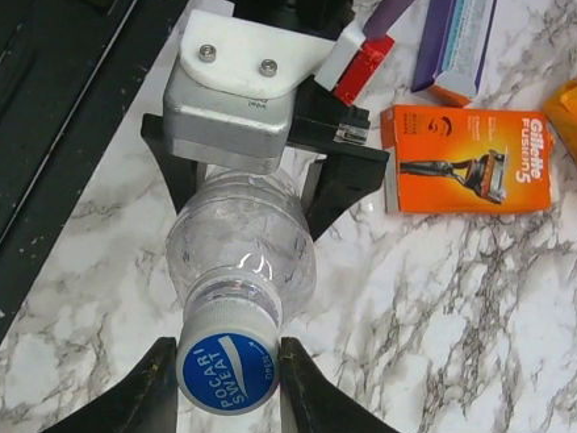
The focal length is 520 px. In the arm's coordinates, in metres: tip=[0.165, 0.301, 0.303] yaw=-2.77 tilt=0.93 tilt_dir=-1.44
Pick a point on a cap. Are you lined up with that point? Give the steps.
Cap: pixel (226, 366)
Where the gripper would land if lowered straight down: (230, 351)
Gap right in the image ≈ -0.006 m
Gap up in the image ≈ -0.002 m
Image right, in the arm's axes = (cos(yaw), sin(yaw)) = (cos(-2.77), sin(-2.77)) = (-0.932, -0.363)
Image up, in the arm's axes = (-sin(yaw), cos(yaw)) = (0.363, -0.932)
Move = gap right × image right + gap up × image up = -0.006 × (-0.932, -0.363) + (-0.002) × (0.363, -0.932) = (0.005, 0.004) m
New position = tip + move = (0.165, 0.301) + (0.005, 0.004) = (0.170, 0.305) m
Length of the move = √(0.005² + 0.004²) = 0.006 m
Lined up (within 0.02 m)? 0.006 < 0.02, so yes
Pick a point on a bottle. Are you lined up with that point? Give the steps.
Bottle: pixel (241, 254)
Where the gripper would land if lowered straight down: (230, 351)
Gap right in the image ≈ 0.012 m
Gap up in the image ≈ 0.030 m
Image right, in the arm's axes = (cos(yaw), sin(yaw)) = (cos(-2.77), sin(-2.77)) = (-0.932, -0.363)
Image up, in the arm's axes = (-sin(yaw), cos(yaw)) = (0.363, -0.932)
Move = gap right × image right + gap up × image up = 0.012 × (-0.932, -0.363) + 0.030 × (0.363, -0.932) = (0.000, -0.032) m
New position = tip + move = (0.165, 0.301) + (0.000, -0.032) = (0.165, 0.269) m
Length of the move = √(0.000² + (-0.032)²) = 0.032 m
Lined up (within 0.02 m)? 0.032 ≥ 0.02, so no
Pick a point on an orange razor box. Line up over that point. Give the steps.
Orange razor box: pixel (460, 161)
Where the gripper would land if lowered straight down: (230, 351)
Gap right in the image ≈ 0.299 m
Gap up in the image ≈ 0.140 m
Image right, in the arm's axes = (cos(yaw), sin(yaw)) = (cos(-2.77), sin(-2.77)) = (-0.932, -0.363)
Image up, in the arm's axes = (-sin(yaw), cos(yaw)) = (0.363, -0.932)
Move = gap right × image right + gap up × image up = 0.299 × (-0.932, -0.363) + 0.140 × (0.363, -0.932) = (-0.228, -0.239) m
New position = tip + move = (0.165, 0.301) + (-0.228, -0.239) = (-0.063, 0.062) m
Length of the move = √((-0.228)² + (-0.239)²) = 0.330 m
Already lined up (within 0.02 m)? 0.330 ≥ 0.02, so no
